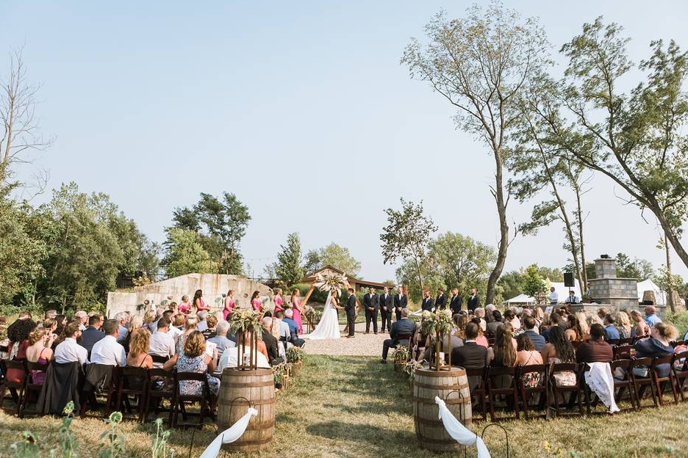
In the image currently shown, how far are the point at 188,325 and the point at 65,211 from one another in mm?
31605

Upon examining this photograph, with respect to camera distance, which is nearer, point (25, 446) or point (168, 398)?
point (25, 446)

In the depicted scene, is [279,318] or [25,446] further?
[279,318]

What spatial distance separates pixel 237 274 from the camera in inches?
2170

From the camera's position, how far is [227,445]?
15.9 ft

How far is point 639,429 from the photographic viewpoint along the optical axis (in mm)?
5486

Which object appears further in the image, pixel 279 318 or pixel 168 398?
pixel 279 318

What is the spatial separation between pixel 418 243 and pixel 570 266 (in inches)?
871

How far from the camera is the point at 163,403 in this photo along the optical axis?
7159 millimetres

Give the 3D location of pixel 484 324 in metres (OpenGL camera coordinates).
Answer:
(2.69, -1.85, -8.92)

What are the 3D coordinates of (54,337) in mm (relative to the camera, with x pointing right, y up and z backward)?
(-4498, -1693, -7154)

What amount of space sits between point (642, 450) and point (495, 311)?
4.78 meters

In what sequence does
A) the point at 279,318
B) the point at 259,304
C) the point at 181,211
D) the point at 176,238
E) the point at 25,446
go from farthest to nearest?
1. the point at 181,211
2. the point at 176,238
3. the point at 259,304
4. the point at 279,318
5. the point at 25,446

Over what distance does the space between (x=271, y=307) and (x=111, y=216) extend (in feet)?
113

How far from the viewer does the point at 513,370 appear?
6.06m

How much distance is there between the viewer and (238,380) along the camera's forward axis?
488 centimetres

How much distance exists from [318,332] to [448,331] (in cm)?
1211

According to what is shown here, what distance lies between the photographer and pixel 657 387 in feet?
21.7

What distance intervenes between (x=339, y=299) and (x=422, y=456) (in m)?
23.2

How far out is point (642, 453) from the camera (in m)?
4.61

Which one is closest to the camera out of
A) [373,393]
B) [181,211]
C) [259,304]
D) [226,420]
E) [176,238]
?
[226,420]

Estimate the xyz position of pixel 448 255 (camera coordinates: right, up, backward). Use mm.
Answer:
(14441, -3634, -64341)

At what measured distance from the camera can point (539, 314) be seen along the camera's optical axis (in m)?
17.0
